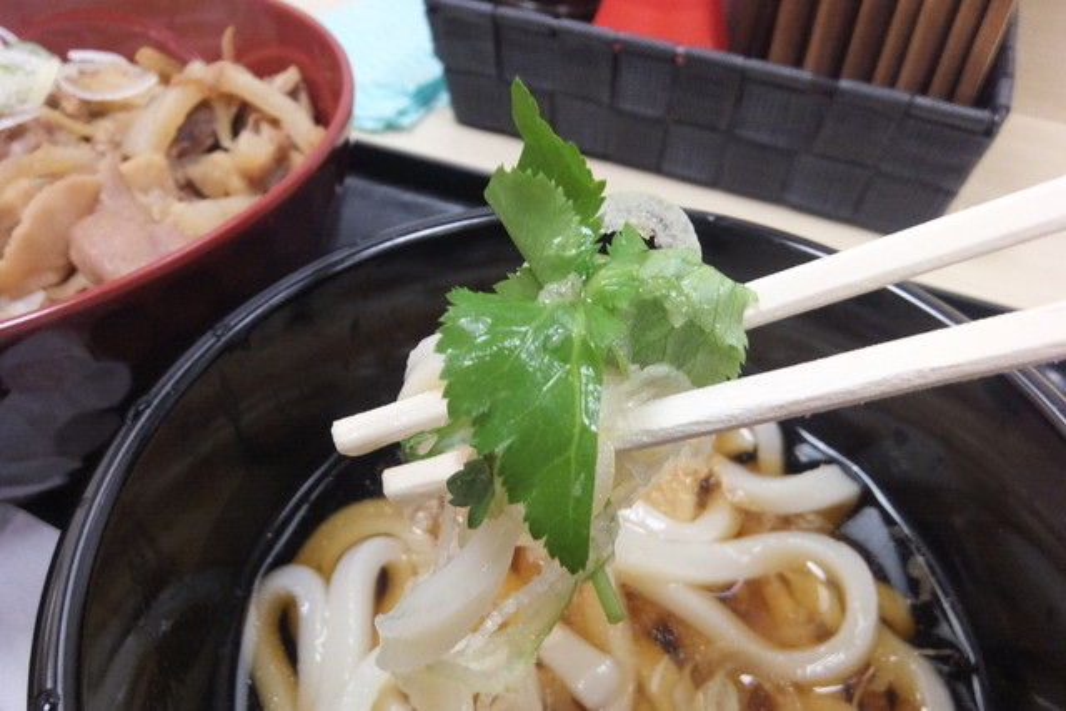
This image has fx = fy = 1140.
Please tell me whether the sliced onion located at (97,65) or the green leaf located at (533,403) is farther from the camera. sliced onion
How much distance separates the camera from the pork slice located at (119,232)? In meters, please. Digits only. 0.233
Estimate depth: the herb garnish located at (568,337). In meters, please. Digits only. 0.166
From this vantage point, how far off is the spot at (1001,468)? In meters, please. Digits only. 0.215
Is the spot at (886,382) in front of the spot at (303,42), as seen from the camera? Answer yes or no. yes
